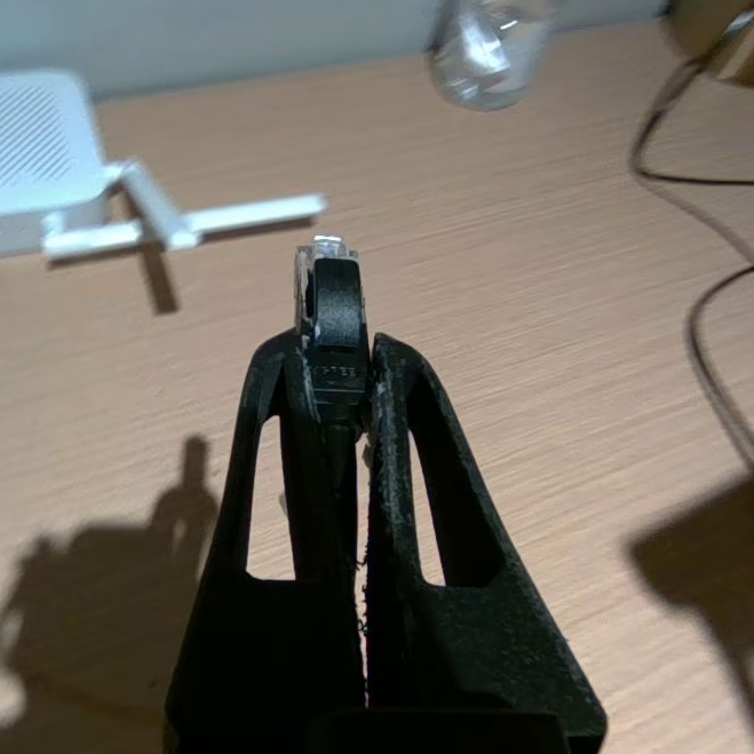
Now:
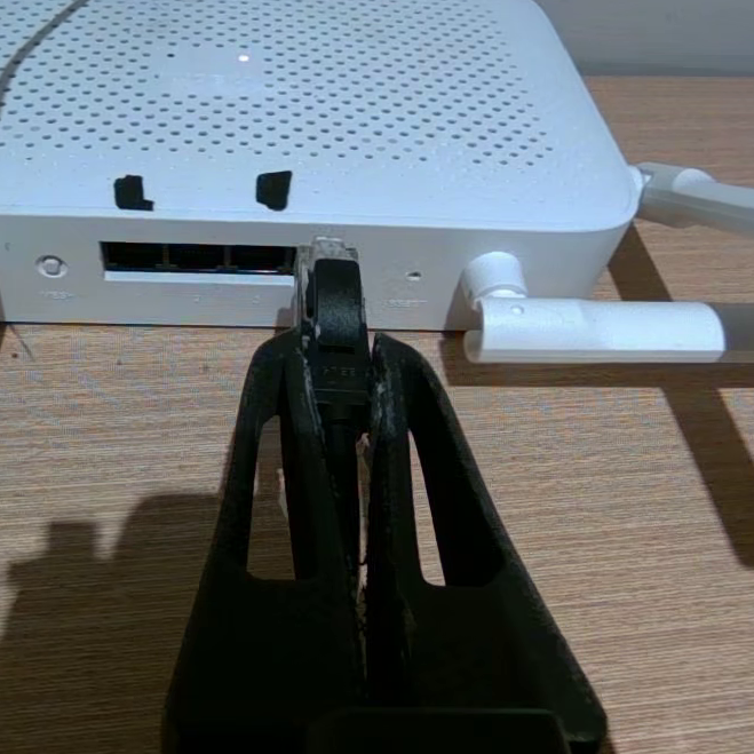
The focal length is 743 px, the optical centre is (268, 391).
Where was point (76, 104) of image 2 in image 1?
out of view
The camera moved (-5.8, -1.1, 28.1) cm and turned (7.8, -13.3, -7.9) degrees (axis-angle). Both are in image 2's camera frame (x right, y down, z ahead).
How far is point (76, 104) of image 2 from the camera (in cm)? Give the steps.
Same point in image 1: out of view, so can't triangulate
Depth by eye ≈ 19.1 cm
